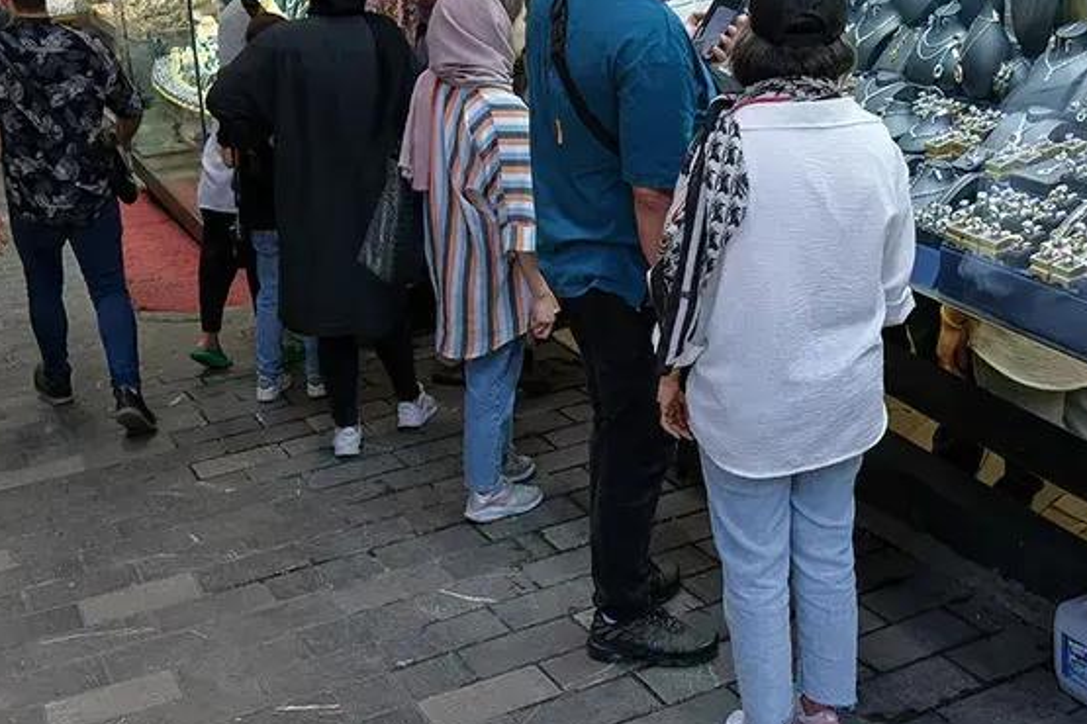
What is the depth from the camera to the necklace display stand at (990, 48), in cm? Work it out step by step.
Edge pixels: (991, 8), (990, 99)
Actual size across the line of sight ~ 24.3 cm
Apparent size = sqrt((991 - 990)**2 + (99 - 8)**2) = 91 px
Focal length ~ 1350 px
Distance from the camera = focal length * actual size / apparent size = 1350 * 24.3 / 91 = 360.5 cm
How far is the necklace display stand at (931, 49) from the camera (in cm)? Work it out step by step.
Edge pixels: (951, 3), (927, 86)
Actual size across the line of sight ~ 24.1 cm
Apparent size = sqrt((951 - 927)**2 + (86 - 3)**2) = 86 px
Distance from the camera = focal length * actual size / apparent size = 1350 * 24.1 / 86 = 378.3 cm
